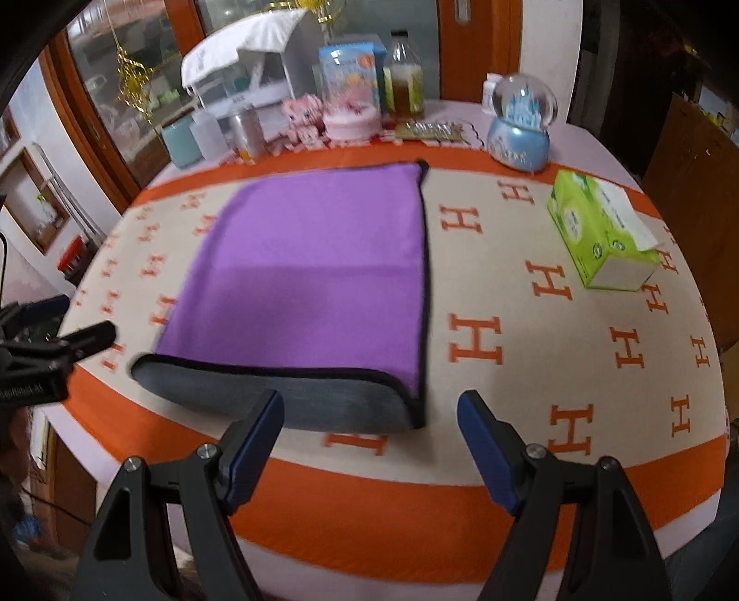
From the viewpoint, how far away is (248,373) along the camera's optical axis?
209mm

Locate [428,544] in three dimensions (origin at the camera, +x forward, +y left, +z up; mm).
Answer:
(151, -42, -162)

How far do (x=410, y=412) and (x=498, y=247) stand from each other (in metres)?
0.198

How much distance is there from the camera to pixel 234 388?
0.203 m

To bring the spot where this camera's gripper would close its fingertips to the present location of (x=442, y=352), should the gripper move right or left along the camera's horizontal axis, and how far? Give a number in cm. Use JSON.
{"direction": "right", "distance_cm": 5.8}

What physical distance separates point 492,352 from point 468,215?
0.168m

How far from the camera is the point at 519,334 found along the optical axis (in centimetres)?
22.3

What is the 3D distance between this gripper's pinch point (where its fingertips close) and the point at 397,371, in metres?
0.090

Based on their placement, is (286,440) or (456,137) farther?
(456,137)

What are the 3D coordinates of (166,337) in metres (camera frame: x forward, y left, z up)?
(0.257, 0.228, -0.023)

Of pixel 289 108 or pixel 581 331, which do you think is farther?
pixel 289 108

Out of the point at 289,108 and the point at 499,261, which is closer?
the point at 499,261

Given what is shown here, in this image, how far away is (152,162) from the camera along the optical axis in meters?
0.797

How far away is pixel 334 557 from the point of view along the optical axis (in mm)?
151

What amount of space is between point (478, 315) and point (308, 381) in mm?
152

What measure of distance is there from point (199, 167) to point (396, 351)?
60.2cm

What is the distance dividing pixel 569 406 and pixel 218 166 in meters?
0.677

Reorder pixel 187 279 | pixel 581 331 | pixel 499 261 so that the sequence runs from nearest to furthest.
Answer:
pixel 581 331 < pixel 499 261 < pixel 187 279

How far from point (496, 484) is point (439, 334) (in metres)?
0.162

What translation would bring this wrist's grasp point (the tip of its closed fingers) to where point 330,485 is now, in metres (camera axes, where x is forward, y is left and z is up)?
(0.052, 0.031, -0.087)

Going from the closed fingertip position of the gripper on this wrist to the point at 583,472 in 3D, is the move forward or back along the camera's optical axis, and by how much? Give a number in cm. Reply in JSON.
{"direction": "back", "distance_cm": 6.6}

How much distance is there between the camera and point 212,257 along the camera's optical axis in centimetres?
30.6

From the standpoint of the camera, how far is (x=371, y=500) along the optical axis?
173 mm

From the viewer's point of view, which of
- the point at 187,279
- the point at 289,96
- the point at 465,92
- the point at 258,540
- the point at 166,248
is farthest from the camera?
the point at 465,92

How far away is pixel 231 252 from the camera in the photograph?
306 millimetres

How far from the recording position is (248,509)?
0.567 feet

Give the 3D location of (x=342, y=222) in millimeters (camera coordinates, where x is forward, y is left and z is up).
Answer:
(306, 32, 107)
